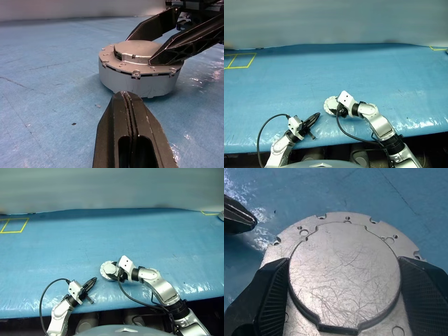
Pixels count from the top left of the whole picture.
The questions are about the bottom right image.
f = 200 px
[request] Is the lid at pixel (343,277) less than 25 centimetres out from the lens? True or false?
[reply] True.
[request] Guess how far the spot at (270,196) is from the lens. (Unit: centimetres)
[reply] Around 19.1 centimetres.
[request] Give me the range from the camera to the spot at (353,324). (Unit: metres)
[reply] Around 0.084 metres.
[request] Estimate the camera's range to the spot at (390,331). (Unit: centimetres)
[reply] Around 8.8 centimetres.
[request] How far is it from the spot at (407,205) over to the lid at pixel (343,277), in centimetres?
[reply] Around 13.9 centimetres.
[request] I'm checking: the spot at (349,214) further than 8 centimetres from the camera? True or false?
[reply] True.
